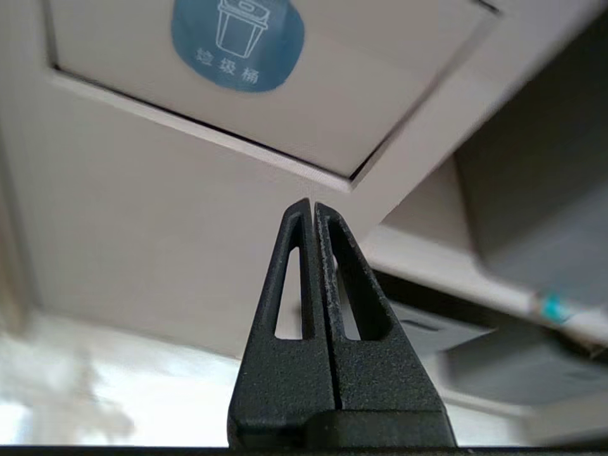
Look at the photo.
(1) Is the spot at <496, 236> further away from the camera than the spot at <54, 137>?
(a) No
(b) Yes
Solution: b
(2) Is the spot at <519, 109> less than 60 inches out from the lens?
(a) Yes
(b) No
Solution: a
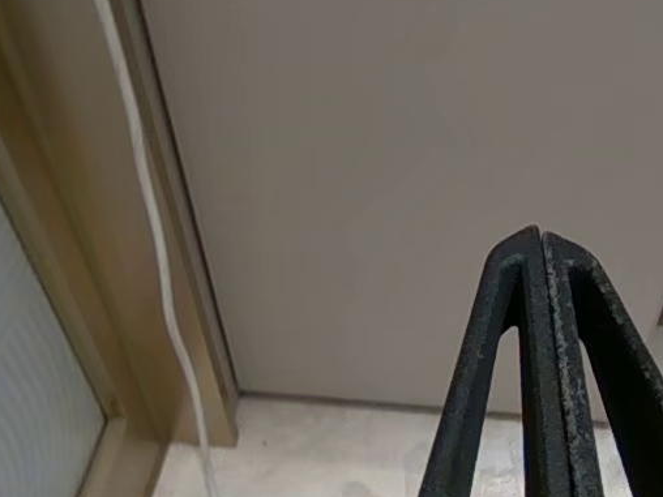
(3) Is the spot at <577, 170> further away from the camera than the spot at <278, 313>?
(a) Yes
(b) No
Solution: b
(4) Is the spot at <490, 59> less than 50 inches out from the lens?
(a) No
(b) Yes
Solution: b
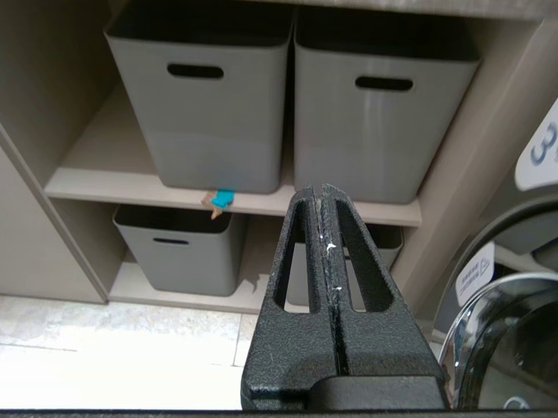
(5) Is the spot at <519, 18> further away from the camera than the spot at <213, 348>?
(a) No
(b) Yes
Solution: a
(6) Is the spot at <225, 233> less than 25 inches out from the lens?
(a) No
(b) Yes
Solution: a
